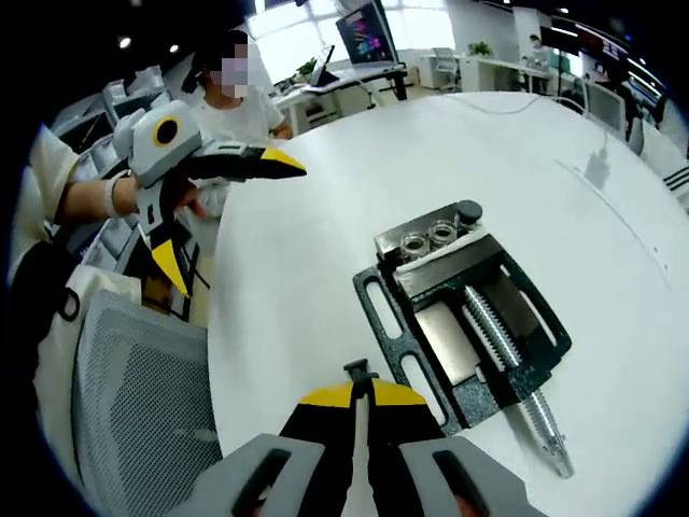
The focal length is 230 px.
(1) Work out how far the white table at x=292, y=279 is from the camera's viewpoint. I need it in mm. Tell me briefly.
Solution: Maybe 231 mm.
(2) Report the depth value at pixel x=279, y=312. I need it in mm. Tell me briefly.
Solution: Maybe 212 mm.
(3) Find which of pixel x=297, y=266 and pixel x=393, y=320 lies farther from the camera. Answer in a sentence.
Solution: Pixel x=297, y=266 is more distant.
